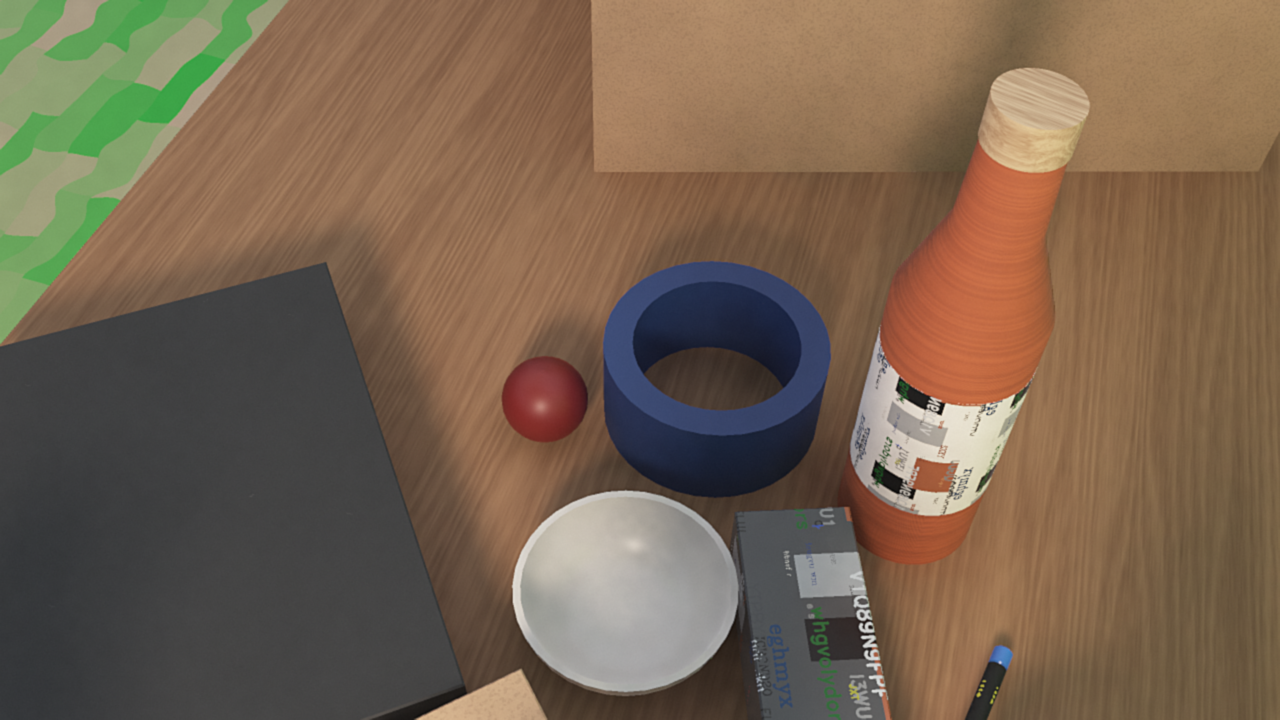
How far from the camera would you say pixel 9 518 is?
1.620 ft

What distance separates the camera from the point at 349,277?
2.107 ft

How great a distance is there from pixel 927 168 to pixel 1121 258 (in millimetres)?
116

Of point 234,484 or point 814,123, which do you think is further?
point 814,123

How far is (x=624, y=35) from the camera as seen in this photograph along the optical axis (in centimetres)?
62.6

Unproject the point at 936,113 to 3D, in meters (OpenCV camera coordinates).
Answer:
(0.161, -0.134, 0.669)

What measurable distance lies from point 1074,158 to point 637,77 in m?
0.254

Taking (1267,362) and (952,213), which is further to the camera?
(1267,362)

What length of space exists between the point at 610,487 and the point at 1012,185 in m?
0.245

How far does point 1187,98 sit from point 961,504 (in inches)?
11.93

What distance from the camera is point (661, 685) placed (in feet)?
1.538

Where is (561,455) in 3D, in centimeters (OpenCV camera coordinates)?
(-3.6, 4.4, 57.3)

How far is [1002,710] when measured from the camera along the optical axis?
497mm

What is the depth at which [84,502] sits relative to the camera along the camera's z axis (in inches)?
19.65

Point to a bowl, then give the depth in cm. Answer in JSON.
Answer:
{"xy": [625, 592], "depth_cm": 52.3}

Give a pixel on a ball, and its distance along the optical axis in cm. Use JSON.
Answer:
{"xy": [544, 399], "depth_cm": 54.9}

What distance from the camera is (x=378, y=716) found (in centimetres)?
44.5

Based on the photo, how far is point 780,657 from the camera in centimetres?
46.7
